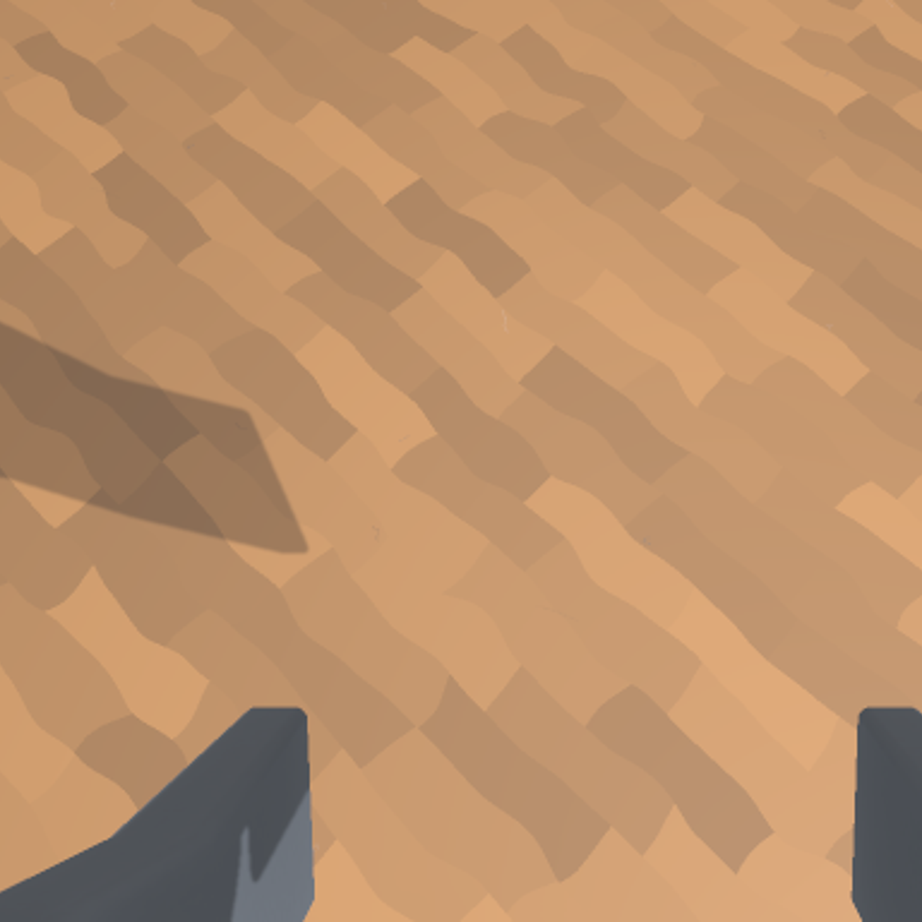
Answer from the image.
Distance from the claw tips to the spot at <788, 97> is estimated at 204mm.
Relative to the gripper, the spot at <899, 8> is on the right.
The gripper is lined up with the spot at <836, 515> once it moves 53mm right and 14mm up.
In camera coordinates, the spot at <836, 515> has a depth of 192mm.
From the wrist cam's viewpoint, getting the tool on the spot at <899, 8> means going up.
